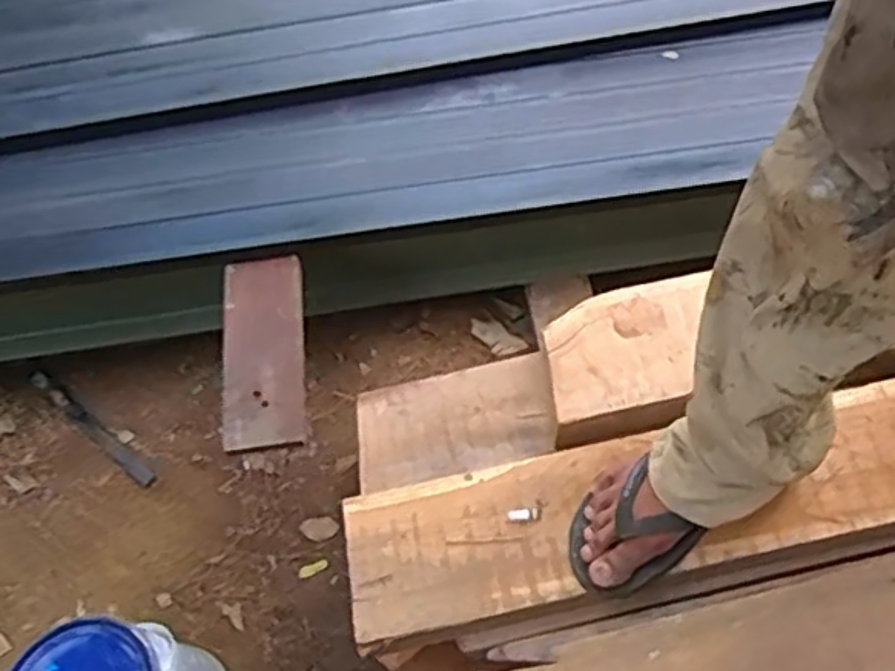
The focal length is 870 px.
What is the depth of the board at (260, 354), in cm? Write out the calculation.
Endpoints: (258, 260), (265, 448)
Actual size ~ 21.6 cm
Size in pixels = sqrt((265 - 258)**2 + (448 - 260)**2) = 188 px
Distance from the camera = focal length * actual size / size in pixels = 870 * 21.6 / 188 = 100.0 cm
